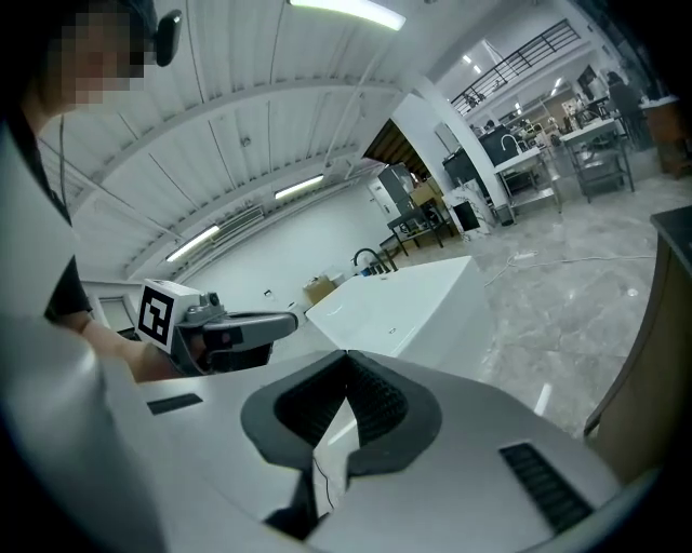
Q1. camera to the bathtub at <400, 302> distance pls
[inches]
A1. 33.3 inches

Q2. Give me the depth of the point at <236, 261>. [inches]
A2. 152.4 inches

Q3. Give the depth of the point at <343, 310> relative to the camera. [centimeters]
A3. 125.8 centimeters

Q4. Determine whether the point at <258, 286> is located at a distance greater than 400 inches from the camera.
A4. no

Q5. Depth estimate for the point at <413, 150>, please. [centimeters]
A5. 365.2 centimeters

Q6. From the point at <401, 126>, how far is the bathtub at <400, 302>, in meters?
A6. 3.560 meters

